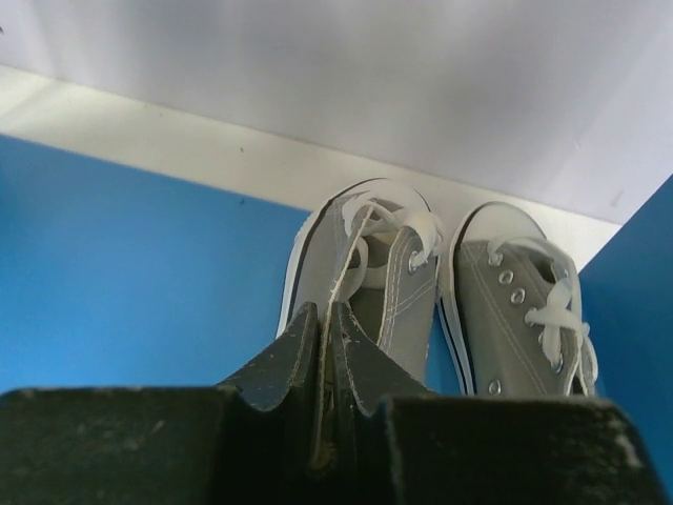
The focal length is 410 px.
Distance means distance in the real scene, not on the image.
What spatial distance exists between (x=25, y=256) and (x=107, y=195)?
2.70 inches

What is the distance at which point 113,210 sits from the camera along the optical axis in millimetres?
287

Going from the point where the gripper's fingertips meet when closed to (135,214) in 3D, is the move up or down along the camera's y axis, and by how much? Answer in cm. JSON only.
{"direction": "up", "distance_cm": 5.0}

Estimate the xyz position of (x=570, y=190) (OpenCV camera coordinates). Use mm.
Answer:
(223, -62, 389)

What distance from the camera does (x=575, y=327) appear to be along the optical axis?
0.17m

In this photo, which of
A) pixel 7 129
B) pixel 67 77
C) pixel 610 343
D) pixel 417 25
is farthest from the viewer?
pixel 67 77

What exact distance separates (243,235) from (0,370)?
0.15 m

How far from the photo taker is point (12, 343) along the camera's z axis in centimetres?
21.4

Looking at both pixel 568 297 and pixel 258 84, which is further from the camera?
pixel 258 84

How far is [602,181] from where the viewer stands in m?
0.38

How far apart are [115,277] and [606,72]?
1.249ft

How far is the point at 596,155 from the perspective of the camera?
360 mm

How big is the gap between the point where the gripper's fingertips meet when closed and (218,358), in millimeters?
108

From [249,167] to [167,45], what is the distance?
0.429ft

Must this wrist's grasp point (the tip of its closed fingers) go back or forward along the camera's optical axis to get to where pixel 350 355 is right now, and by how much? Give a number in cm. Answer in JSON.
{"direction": "back", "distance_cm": 5.4}

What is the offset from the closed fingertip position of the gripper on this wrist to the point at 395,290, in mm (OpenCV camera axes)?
(28, -6, 18)

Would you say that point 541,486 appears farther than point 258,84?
No

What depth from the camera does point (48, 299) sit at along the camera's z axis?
0.23 meters

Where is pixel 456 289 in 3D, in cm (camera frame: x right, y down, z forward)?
(7.5, 2.1, 25.8)

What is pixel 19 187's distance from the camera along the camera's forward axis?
285 mm

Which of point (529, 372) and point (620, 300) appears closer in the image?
point (529, 372)

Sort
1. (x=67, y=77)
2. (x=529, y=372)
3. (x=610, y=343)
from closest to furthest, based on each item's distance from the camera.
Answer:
1. (x=529, y=372)
2. (x=610, y=343)
3. (x=67, y=77)

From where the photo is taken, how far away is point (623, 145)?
35.0 cm

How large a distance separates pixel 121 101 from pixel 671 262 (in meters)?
0.46

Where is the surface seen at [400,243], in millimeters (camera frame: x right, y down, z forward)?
(27, -5, 172)

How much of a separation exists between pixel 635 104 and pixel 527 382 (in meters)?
0.27

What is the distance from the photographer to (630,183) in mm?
372
